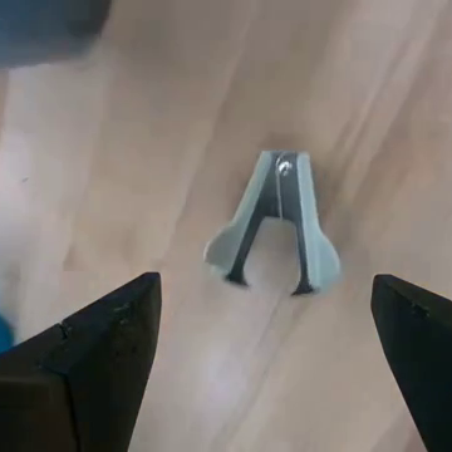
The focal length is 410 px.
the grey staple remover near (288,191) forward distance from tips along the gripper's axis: 2.2in.
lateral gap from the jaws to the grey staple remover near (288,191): Right 0.4in.
